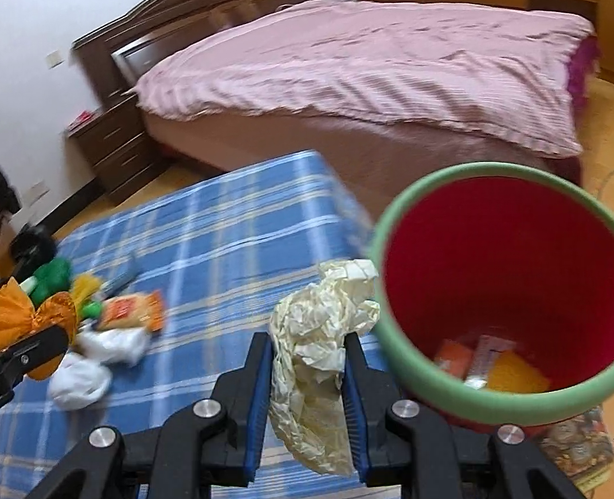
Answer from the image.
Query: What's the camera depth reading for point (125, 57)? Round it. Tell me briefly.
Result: About 169 centimeters.
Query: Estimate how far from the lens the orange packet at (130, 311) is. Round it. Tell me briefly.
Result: 30 centimeters.
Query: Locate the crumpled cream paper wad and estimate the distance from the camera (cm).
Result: (319, 343), 11 centimeters
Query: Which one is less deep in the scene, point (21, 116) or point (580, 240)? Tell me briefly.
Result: That would be point (580, 240).
